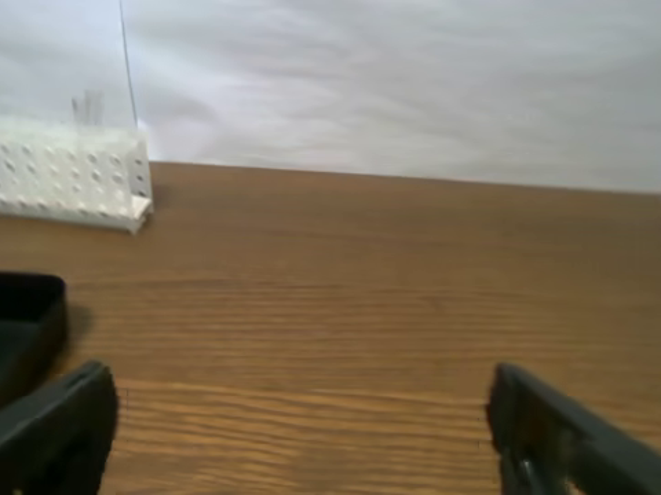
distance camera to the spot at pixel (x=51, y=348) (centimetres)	29.5
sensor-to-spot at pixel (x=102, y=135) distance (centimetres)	43.1
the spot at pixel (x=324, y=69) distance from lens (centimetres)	56.7
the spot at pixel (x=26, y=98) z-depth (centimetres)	56.2
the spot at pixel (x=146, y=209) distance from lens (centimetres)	47.1
